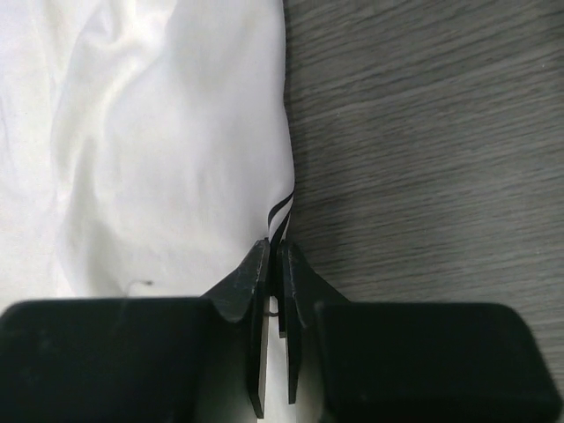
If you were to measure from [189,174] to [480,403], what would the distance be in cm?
14.5

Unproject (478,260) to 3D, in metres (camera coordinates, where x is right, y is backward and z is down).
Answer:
(0.075, -0.132, 0.019)

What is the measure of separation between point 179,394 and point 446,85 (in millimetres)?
130

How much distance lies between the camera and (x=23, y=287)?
19.6cm

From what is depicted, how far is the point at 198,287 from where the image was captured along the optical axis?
0.17 m

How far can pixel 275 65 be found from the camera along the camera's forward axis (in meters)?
0.14

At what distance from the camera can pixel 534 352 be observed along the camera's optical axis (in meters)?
0.03

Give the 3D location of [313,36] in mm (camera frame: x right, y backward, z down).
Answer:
(12, -133, -67)

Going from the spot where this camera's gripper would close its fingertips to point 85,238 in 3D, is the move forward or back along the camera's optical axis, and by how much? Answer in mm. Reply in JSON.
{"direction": "forward", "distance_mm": 26}

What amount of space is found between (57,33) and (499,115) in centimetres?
18.7

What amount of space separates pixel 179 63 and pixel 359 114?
8.0cm

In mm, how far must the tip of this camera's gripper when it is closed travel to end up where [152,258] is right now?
67

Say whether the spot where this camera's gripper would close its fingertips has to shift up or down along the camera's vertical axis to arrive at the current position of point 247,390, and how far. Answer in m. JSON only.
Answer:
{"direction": "down", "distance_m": 0.021}

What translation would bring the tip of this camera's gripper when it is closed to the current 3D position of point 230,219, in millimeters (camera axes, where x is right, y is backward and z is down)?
(-21, -7, -14)

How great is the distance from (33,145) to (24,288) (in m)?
0.09

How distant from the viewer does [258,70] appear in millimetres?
141

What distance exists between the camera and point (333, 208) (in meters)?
0.14

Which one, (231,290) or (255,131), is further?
(255,131)

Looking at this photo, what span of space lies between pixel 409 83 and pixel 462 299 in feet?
0.28

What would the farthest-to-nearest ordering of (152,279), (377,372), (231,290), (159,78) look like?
1. (152,279)
2. (159,78)
3. (231,290)
4. (377,372)

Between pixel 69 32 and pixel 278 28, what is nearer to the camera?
pixel 278 28

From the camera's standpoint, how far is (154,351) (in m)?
0.03

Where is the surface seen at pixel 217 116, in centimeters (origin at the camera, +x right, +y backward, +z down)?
(-2.9, -14.9, -4.1)

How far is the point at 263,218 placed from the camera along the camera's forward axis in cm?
15.5

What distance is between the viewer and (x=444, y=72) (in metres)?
0.12

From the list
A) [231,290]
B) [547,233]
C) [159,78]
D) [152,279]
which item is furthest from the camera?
[152,279]
